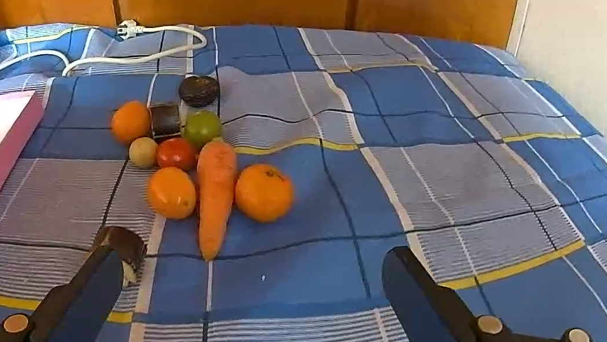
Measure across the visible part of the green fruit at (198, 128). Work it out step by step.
True size: about 3.3 cm
Endpoints: (184, 137), (218, 118)
Apparent size = sqrt((218 - 184)^2 + (137 - 118)^2) = 39 px
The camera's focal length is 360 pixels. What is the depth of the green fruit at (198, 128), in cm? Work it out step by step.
Depth = focal length * true size / apparent size = 360 * 3.3 / 39 = 30.5 cm
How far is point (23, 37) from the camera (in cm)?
50.2
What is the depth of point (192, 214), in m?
0.243
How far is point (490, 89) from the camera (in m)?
0.406
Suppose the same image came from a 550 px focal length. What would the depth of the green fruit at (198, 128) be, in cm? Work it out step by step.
Depth = focal length * true size / apparent size = 550 * 3.3 / 39 = 46.5 cm
